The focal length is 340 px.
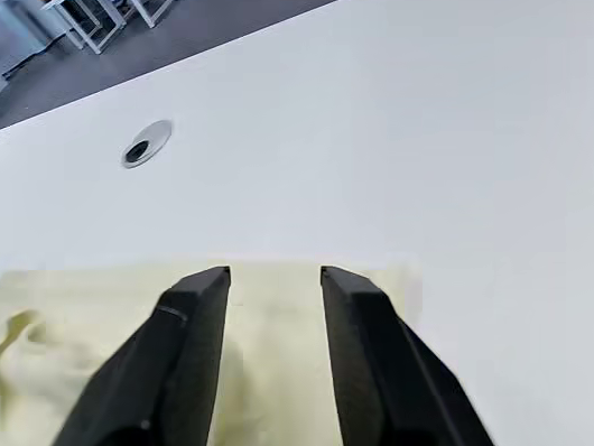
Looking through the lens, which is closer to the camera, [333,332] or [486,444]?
[486,444]

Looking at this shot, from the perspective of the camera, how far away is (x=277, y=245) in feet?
0.588

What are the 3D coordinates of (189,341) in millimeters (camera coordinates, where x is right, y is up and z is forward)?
(-20, -22, 61)

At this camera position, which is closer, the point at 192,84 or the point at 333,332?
the point at 333,332

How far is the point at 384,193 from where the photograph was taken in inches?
6.80

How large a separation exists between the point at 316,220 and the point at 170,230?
107mm

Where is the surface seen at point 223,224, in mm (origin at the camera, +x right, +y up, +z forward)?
(-46, -1, 209)

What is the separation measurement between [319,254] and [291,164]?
0.249 ft

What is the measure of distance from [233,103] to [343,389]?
0.893 ft

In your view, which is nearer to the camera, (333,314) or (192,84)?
(333,314)

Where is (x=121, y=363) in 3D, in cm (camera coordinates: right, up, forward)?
(-3.2, -2.5, 5.8)

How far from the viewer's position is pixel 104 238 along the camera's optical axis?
0.258 m

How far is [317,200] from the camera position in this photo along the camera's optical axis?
18.9cm

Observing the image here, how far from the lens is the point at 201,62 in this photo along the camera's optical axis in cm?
38.9

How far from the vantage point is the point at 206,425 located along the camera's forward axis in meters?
0.070

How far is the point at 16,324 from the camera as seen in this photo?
0.743 feet

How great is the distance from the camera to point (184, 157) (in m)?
0.282

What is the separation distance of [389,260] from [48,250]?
0.950 feet

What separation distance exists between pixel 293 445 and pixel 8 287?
29.5 cm

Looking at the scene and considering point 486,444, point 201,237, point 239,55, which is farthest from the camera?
point 239,55

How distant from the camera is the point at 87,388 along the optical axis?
2.23 inches

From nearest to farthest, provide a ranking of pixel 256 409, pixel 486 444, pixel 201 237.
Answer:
pixel 486 444
pixel 256 409
pixel 201 237

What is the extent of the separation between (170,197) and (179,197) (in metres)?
0.010
